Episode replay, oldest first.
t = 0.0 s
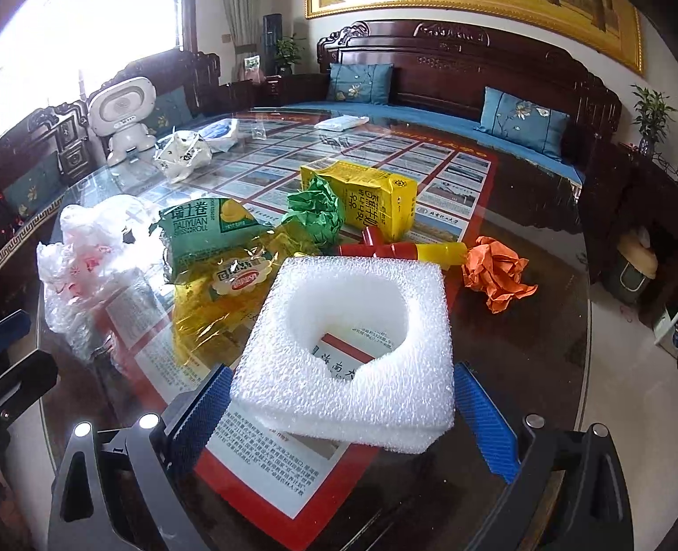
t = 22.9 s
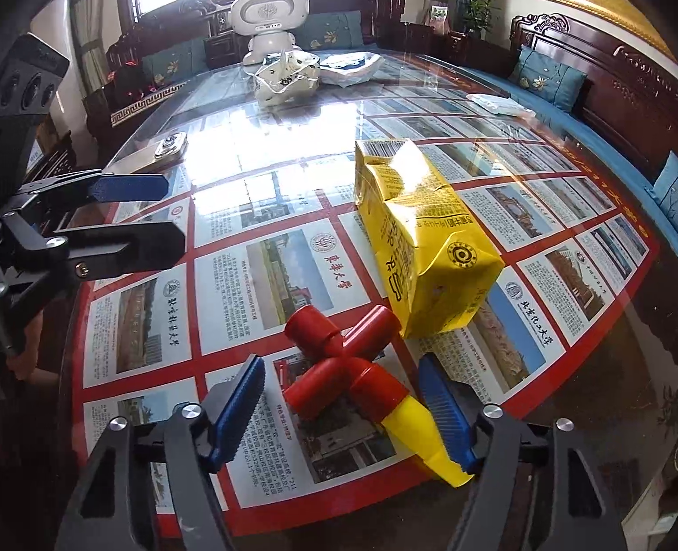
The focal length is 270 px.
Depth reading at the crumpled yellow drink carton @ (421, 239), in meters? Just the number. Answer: 0.100
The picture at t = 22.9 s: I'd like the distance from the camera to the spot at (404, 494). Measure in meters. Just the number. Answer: 0.089
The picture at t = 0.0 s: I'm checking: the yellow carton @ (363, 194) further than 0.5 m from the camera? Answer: No.
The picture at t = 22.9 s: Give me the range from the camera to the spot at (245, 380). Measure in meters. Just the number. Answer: 0.091
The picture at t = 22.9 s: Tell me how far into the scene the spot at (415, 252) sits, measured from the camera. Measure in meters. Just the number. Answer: 0.097
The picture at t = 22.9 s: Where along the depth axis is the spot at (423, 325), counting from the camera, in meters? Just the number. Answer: 0.115
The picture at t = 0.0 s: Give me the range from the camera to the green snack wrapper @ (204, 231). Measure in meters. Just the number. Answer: 0.200
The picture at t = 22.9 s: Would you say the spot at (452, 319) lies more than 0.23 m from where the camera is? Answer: No.
